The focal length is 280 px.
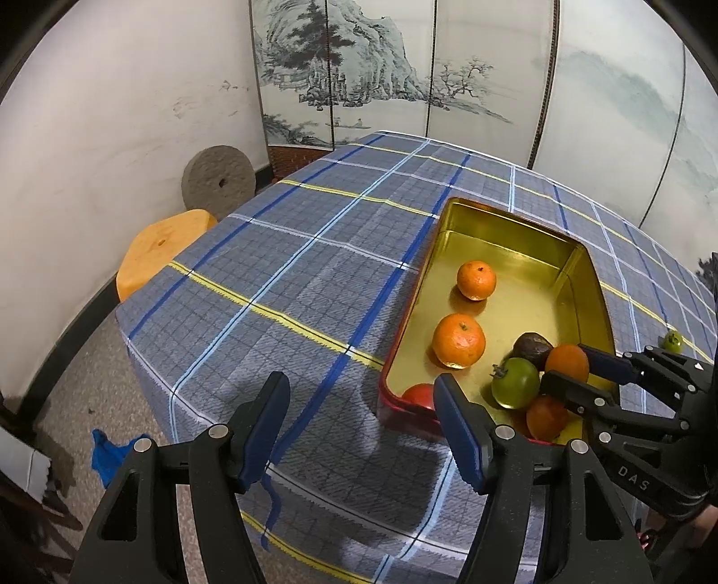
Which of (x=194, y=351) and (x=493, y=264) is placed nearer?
(x=194, y=351)

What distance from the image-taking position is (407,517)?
0.128m

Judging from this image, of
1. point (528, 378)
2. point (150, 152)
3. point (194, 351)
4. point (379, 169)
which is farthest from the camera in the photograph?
point (150, 152)

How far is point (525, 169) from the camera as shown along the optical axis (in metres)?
0.494

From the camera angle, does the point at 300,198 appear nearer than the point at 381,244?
No

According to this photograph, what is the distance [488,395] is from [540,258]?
19.6 cm

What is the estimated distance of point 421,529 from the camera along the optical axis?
0.401 feet

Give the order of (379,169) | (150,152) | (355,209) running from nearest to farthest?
(355,209) → (379,169) → (150,152)

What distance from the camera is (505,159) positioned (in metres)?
0.794

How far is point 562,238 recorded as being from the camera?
0.243 m

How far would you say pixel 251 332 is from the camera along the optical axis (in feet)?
0.726

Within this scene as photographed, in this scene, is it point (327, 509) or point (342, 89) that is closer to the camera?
point (327, 509)

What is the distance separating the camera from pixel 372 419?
17.5cm

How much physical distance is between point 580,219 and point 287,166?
5.290ft

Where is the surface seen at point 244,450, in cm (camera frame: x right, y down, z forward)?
(-3.3, 4.2, 6.6)

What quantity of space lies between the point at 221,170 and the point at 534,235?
4.964ft

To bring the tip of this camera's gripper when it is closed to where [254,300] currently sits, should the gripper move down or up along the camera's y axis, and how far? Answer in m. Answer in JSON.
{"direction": "up", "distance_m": 0.038}

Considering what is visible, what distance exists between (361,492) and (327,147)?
59.74 inches

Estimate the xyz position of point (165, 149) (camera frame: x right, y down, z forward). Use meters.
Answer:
(-0.972, -0.771, 0.966)

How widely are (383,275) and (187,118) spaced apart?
1.488 metres

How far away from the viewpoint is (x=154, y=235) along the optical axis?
61.0 centimetres

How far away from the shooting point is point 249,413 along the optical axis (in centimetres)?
8.1

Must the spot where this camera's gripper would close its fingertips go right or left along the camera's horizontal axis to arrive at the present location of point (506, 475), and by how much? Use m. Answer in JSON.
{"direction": "right", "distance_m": 0.039}

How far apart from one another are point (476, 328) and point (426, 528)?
141 mm

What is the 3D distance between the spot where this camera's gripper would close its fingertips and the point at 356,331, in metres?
0.093

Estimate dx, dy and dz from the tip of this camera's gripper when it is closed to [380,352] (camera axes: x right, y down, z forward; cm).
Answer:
(1.7, 0.3, 7.9)

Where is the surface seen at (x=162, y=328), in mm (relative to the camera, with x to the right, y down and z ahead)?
(-195, 24, 222)
